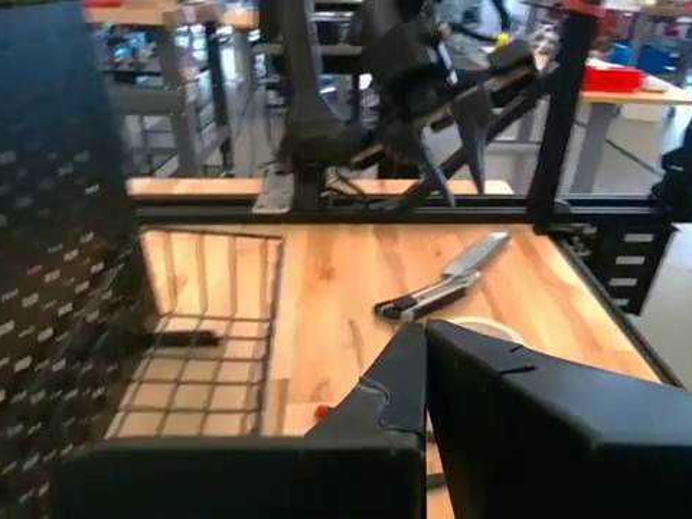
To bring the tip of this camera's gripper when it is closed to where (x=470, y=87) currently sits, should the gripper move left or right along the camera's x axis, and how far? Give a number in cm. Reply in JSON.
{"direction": "right", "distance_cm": 8.0}

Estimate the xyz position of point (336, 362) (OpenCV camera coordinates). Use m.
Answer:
(-0.008, 0.102, 0.465)

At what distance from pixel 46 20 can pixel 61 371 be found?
0.710 feet

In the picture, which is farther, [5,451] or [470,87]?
[470,87]

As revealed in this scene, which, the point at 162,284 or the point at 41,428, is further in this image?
the point at 162,284

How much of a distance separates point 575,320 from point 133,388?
45.9cm

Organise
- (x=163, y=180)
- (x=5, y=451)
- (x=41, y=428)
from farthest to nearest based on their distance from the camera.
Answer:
(x=163, y=180), (x=41, y=428), (x=5, y=451)

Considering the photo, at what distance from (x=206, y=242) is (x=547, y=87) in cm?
51.7

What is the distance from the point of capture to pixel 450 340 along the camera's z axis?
3.53 inches

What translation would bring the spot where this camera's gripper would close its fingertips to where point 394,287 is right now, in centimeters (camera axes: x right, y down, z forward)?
(4.0, 1.5, 46.7)

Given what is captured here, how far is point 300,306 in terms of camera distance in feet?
1.787

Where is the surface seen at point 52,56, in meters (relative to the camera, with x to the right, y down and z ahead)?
(-0.183, -0.127, 0.309)

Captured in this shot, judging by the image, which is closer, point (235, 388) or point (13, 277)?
point (13, 277)

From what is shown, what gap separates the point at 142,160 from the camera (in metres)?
2.535

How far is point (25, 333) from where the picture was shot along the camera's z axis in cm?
27.8

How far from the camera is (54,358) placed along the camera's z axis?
0.302m

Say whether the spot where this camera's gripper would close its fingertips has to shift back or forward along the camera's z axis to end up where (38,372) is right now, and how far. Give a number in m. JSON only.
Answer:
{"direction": "forward", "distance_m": 0.180}

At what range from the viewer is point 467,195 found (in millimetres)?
771

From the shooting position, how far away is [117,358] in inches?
15.42

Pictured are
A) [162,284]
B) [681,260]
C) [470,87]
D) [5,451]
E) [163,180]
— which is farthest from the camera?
[681,260]

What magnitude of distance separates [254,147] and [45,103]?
8.440 feet

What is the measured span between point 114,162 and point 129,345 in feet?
0.506

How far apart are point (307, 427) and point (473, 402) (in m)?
0.352

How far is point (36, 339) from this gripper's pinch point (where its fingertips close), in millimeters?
271

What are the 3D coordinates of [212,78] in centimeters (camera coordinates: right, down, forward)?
(-70.0, -95.8, 254.7)

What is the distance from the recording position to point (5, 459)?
254 millimetres

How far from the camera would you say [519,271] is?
605 millimetres
